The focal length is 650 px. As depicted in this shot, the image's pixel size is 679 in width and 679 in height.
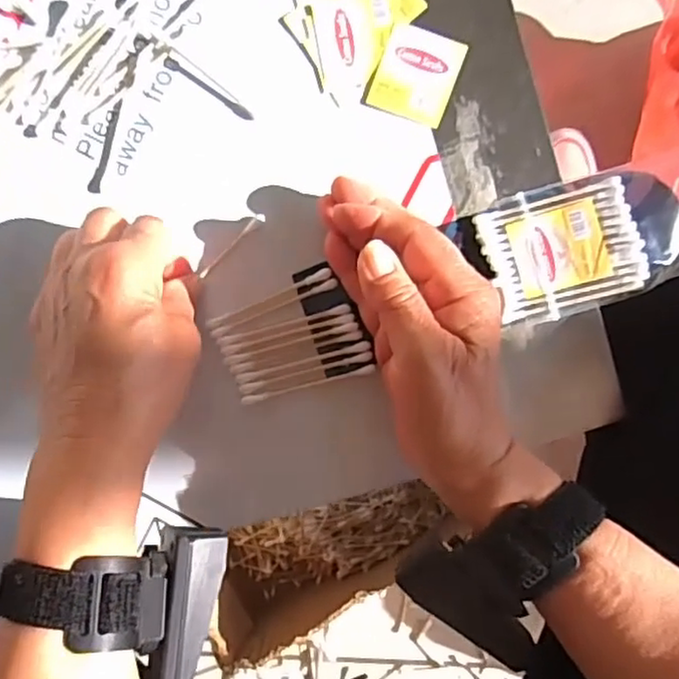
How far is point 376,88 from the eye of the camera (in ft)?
1.14

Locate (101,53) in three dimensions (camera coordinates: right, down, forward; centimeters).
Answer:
(-12.6, -15.1, 34.8)

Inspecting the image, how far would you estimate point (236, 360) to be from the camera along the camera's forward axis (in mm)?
348

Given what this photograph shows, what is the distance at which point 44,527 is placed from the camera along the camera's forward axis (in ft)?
0.82

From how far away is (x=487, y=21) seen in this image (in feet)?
1.13

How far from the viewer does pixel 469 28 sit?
0.35 meters

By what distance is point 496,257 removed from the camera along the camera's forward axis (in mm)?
345

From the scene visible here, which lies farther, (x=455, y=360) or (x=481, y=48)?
(x=481, y=48)

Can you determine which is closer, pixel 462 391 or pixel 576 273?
pixel 462 391

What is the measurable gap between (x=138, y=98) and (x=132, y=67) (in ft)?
0.05

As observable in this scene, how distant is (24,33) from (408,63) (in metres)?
0.20

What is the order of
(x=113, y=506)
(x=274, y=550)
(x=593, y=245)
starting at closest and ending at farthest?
(x=113, y=506)
(x=593, y=245)
(x=274, y=550)

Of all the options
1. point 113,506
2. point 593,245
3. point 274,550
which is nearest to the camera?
point 113,506

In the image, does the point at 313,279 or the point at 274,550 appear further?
the point at 274,550

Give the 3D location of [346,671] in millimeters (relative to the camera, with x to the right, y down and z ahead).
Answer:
(8, 416, 794)

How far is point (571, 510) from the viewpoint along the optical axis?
0.904ft

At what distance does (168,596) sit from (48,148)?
0.791 feet

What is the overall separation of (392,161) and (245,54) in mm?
95

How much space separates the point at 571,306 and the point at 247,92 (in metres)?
0.20

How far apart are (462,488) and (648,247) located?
15.8cm

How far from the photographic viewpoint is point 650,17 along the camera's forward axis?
78.3cm

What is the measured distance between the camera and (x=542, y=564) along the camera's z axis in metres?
0.27

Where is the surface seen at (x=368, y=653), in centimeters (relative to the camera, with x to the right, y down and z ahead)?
(3.6, 39.3, 79.6)
